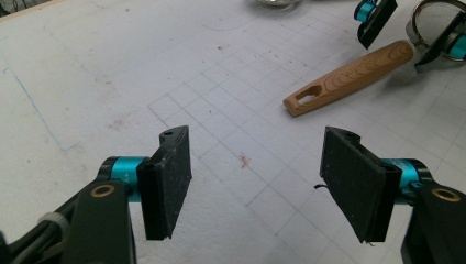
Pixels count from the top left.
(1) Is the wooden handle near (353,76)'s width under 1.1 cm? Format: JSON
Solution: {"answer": false}
